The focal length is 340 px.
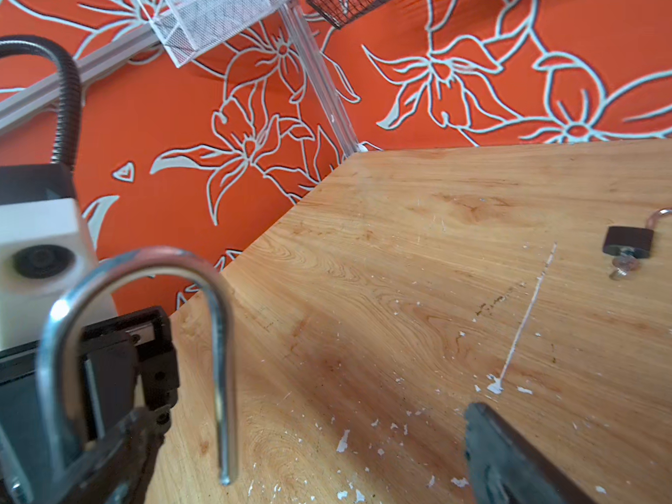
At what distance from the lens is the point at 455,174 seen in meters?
0.568

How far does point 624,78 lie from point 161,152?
2.426 feet

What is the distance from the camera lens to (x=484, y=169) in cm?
54.0

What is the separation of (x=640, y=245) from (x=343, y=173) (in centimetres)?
56.7

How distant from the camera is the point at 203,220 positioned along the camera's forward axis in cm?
72.0

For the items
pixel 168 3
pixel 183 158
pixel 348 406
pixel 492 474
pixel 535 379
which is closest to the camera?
pixel 492 474

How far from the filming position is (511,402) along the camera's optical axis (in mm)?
285

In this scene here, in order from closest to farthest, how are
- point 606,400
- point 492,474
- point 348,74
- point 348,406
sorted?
point 492,474, point 606,400, point 348,406, point 348,74

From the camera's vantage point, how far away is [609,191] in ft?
1.302

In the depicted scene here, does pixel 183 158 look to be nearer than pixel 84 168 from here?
No

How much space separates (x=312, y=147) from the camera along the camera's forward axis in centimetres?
84.6

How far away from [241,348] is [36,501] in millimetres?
441

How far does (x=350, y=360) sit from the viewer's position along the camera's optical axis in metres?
0.384

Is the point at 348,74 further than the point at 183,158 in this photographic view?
Yes

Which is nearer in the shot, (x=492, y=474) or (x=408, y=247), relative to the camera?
(x=492, y=474)

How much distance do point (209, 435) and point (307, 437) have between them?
134 millimetres

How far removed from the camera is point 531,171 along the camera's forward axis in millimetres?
485

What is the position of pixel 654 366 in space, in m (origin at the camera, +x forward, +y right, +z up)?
(0.263, 0.224, -0.075)

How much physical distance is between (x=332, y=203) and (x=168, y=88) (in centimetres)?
39.4

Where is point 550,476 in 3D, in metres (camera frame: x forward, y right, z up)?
(0.073, 0.042, -0.041)

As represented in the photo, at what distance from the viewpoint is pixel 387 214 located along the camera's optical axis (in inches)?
22.64

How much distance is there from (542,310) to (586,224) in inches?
4.66

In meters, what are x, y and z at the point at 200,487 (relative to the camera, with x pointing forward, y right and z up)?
(0.351, -0.141, -0.226)
